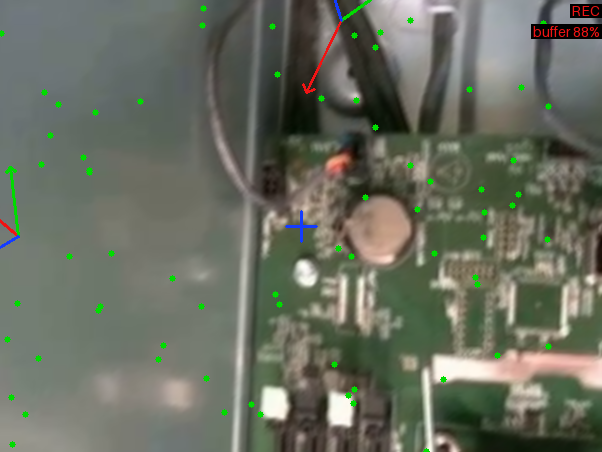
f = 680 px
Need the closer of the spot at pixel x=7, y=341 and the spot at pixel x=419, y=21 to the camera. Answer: The spot at pixel x=7, y=341
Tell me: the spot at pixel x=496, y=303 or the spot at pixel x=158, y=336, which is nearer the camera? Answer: The spot at pixel x=158, y=336
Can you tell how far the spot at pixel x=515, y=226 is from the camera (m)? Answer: 0.199 meters
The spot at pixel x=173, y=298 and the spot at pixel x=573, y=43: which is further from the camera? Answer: The spot at pixel x=573, y=43
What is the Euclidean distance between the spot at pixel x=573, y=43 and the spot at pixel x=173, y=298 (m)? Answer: 0.145 meters
